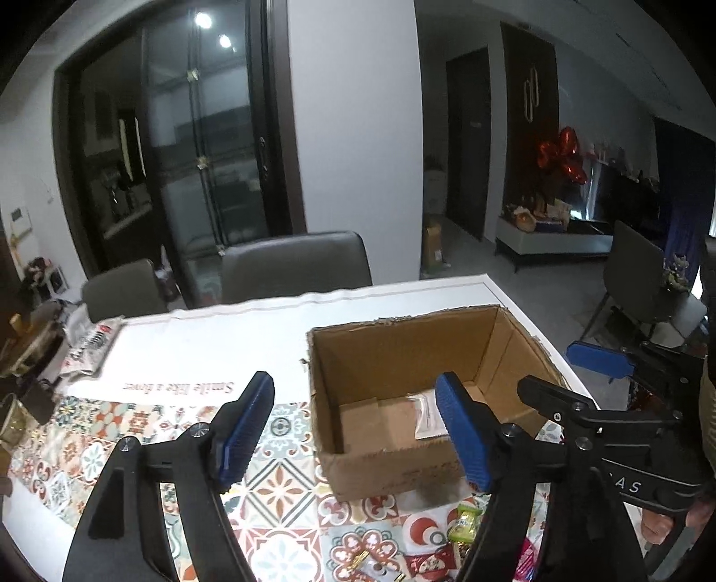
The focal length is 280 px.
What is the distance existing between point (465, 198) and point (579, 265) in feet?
5.022

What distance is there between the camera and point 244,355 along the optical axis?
18.66 inches

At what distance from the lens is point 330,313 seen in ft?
1.858

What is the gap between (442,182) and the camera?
3.166 meters

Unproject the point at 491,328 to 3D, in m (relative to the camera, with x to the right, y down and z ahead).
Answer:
(0.174, 0.030, 0.321)

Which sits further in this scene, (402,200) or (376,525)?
(402,200)

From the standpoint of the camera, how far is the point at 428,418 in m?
0.328

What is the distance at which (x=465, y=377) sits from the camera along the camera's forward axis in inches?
14.70

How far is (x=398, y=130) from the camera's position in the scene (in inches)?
42.67

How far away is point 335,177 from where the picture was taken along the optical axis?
1.181 metres

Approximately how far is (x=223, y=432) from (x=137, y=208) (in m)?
3.264

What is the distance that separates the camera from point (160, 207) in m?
1.176

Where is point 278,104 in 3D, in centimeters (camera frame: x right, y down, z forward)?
(-33.5, -88.0, 94.0)

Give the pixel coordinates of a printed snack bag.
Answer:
[90, 344]

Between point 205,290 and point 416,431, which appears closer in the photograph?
point 416,431

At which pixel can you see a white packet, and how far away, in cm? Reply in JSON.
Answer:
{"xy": [427, 413], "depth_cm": 33.4}

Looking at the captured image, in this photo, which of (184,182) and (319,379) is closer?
(319,379)

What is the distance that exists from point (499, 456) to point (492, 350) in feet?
0.981

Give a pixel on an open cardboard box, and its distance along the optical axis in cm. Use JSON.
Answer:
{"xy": [402, 358], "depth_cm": 32.7}

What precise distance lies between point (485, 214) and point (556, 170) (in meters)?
0.901

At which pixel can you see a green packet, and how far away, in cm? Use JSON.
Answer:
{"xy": [465, 524], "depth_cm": 21.1}
